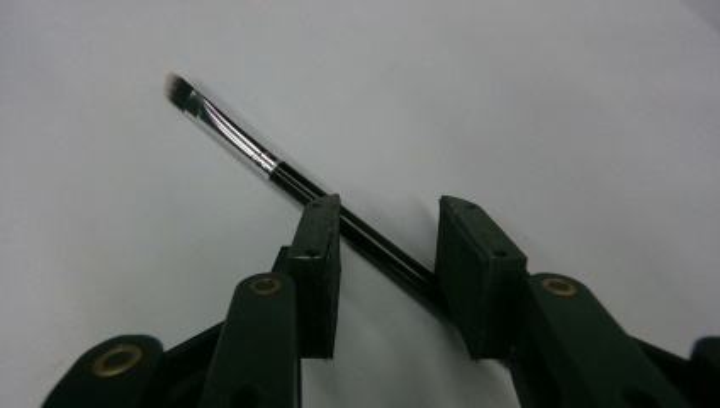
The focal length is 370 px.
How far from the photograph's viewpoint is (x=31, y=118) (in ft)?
0.408

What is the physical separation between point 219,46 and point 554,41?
12.4cm

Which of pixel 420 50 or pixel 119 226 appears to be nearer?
pixel 119 226

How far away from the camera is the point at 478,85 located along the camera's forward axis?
0.130m

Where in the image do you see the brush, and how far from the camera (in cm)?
[257, 153], 12.1 cm

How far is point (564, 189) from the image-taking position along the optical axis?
0.118 meters

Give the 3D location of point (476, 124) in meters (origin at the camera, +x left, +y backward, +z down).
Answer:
(-0.040, -0.125, -0.027)

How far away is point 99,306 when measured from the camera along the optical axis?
10.5 cm

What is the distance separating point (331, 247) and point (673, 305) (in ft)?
0.339

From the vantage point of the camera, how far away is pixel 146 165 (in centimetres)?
11.9

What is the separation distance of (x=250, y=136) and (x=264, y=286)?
7.1 centimetres

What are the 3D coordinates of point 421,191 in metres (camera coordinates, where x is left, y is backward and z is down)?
(-0.020, -0.117, -0.004)

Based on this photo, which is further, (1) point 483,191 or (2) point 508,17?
(2) point 508,17

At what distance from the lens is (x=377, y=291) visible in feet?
0.352

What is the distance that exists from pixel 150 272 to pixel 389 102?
9.3 centimetres

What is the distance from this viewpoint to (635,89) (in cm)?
13.1

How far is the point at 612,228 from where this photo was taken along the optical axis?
0.374 feet
